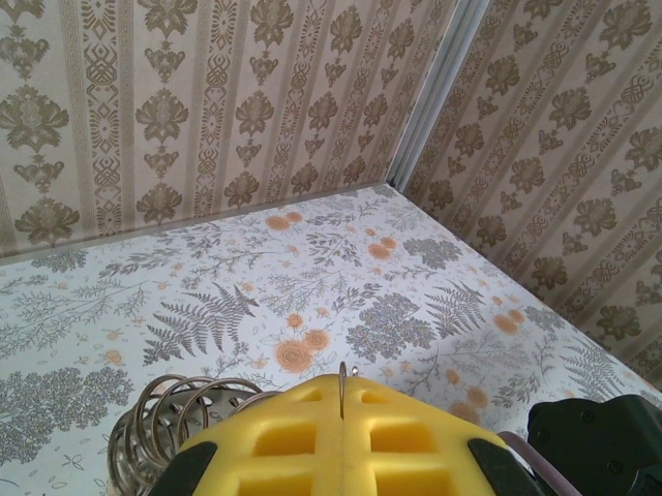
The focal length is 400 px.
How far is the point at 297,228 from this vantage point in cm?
69.1

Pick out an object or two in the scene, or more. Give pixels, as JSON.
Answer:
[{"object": "keyring", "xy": [341, 375]}]

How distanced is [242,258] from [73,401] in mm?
276

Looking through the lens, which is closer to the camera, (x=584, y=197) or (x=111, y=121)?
(x=111, y=121)

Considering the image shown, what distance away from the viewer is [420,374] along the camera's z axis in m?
0.521

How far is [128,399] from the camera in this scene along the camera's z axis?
38.9cm

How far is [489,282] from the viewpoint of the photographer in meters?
0.734

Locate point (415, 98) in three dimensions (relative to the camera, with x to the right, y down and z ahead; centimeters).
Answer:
(17.4, -32.3, 86.5)

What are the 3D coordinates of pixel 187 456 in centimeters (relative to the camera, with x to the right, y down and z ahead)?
(-2.3, 3.2, 6.1)

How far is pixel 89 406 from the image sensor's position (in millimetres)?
374

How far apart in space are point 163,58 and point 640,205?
2.449 ft

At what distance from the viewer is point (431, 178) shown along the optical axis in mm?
933

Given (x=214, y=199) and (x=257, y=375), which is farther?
(x=214, y=199)

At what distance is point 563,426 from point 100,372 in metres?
0.406

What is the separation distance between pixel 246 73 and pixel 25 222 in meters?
0.342

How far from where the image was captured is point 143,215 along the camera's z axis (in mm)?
594

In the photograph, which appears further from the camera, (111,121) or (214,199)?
(214,199)

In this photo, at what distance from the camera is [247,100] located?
591mm
